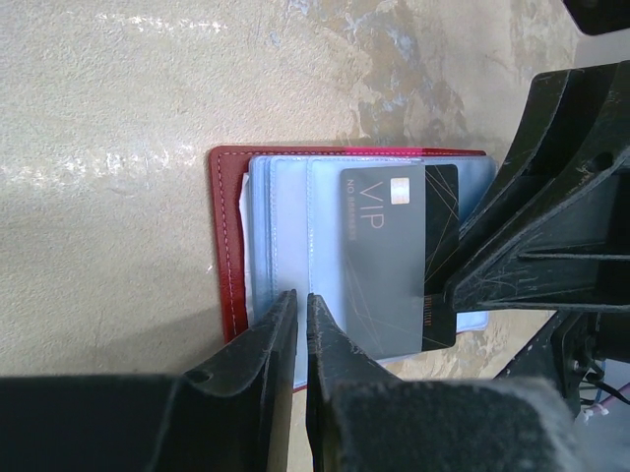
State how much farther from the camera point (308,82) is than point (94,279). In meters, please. 0.05
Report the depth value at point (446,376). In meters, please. 0.25
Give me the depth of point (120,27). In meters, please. 0.12
